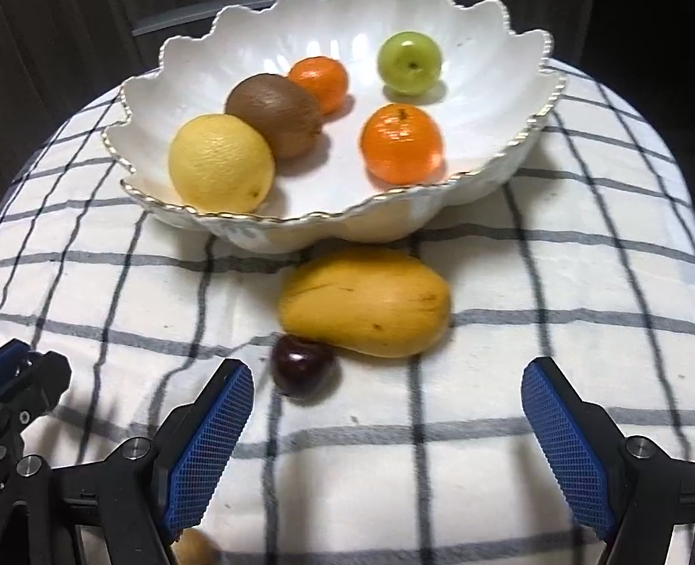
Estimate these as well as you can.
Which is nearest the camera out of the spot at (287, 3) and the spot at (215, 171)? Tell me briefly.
The spot at (215, 171) is in front.
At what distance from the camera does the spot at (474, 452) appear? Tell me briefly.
It's roughly 155 millimetres from the lens.
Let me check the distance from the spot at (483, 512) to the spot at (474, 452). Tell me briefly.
Roughly 27 millimetres.
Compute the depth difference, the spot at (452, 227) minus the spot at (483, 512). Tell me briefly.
The spot at (452, 227) sits 81 millimetres further back.
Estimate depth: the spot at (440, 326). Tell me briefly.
Maybe 168 millimetres.
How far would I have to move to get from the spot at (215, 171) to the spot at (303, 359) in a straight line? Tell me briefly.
approx 98 millimetres
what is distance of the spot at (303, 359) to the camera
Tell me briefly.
168 millimetres, roughly.
